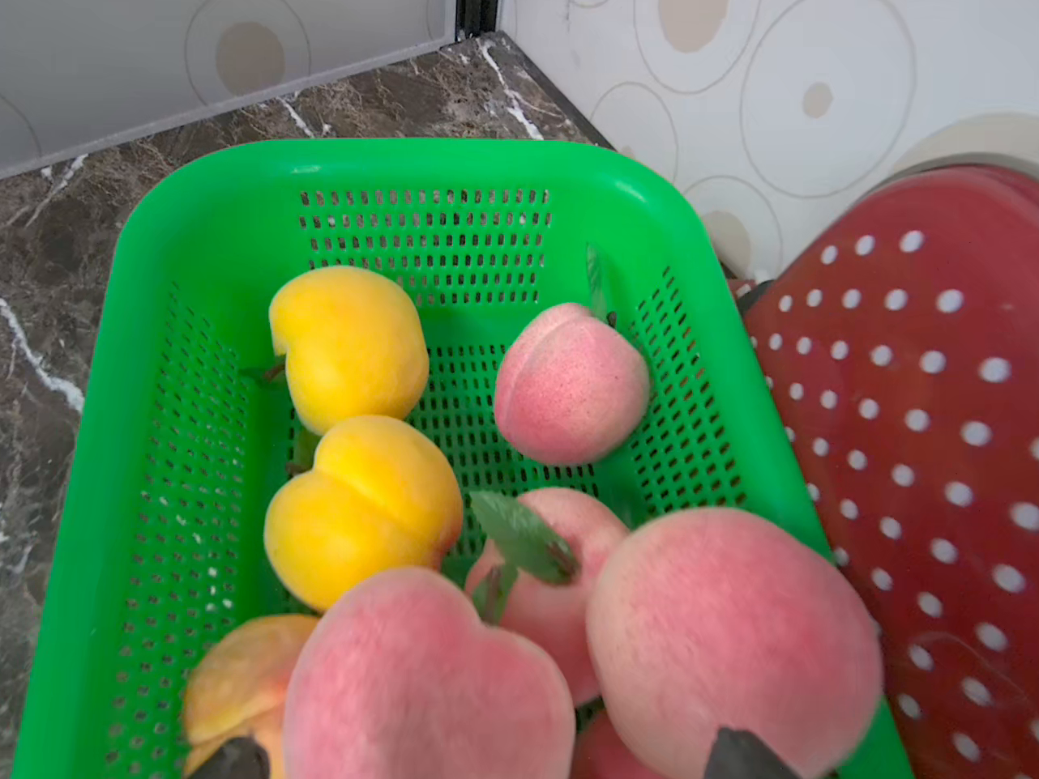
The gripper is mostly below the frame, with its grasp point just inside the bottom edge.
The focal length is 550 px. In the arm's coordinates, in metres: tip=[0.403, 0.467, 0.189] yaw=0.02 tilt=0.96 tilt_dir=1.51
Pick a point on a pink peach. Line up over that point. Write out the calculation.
Pink peach: at (429, 726)
Going straight down, the gripper lands at: (473, 761)
Offset right in the picture ~ -0.011 m
Offset up in the picture ~ 0.006 m
Picture right, in the arm's axes = (cos(yaw), sin(yaw)) = (cos(0.02), sin(0.02)) = (1.000, 0.020)
Picture up, in the arm's axes = (-sin(yaw), cos(yaw)) = (-0.020, 1.000)
Move = offset right * picture right + offset up * picture up = -0.011 * (1.000, 0.020) + 0.006 * (-0.020, 1.000) = (-0.011, 0.006) m
Target = tip + move = (0.403, 0.467) + (-0.011, 0.006) = (0.392, 0.473) m
Distance to move = sqrt((-0.011)**2 + 0.006**2) = 0.013 m
Lined up before moving (within 0.02 m)? 0.013 < 0.02, so yes
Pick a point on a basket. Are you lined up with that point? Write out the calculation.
Basket: at (387, 158)
Going straight down, the gripper lands at: (473, 761)
Offset right in the picture ~ -0.044 m
Offset up in the picture ~ 0.244 m
Picture right, in the arm's axes = (cos(yaw), sin(yaw)) = (cos(0.02), sin(0.02)) = (1.000, 0.020)
Picture up, in the arm's axes = (-sin(yaw), cos(yaw)) = (-0.020, 1.000)
Move = offset right * picture right + offset up * picture up = -0.044 * (1.000, 0.020) + 0.244 * (-0.020, 1.000) = (-0.049, 0.243) m
Target = tip + move = (0.403, 0.467) + (-0.049, 0.243) = (0.354, 0.710) m
Distance to move = sqrt((-0.049)**2 + 0.243**2) = 0.248 m
Lined up (within 0.02 m)? 0.248 >= 0.02, so no
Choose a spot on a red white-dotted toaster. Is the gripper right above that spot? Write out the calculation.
Red white-dotted toaster: at (1020, 515)
Going straight down, the gripper lands at: (473, 761)
Offset right in the picture ~ 0.144 m
Offset up in the picture ~ 0.055 m
Picture right, in the arm's axes = (cos(yaw), sin(yaw)) = (cos(0.02), sin(0.02)) = (1.000, 0.020)
Picture up, in the arm's axes = (-sin(yaw), cos(yaw)) = (-0.020, 1.000)
Move = offset right * picture right + offset up * picture up = 0.144 * (1.000, 0.020) + 0.055 * (-0.020, 1.000) = (0.143, 0.058) m
Target = tip + move = (0.403, 0.467) + (0.143, 0.058) = (0.546, 0.525) m
Distance to move = sqrt(0.143**2 + 0.058**2) = 0.154 m
Lined up (within 0.02 m)? 0.154 >= 0.02, so no
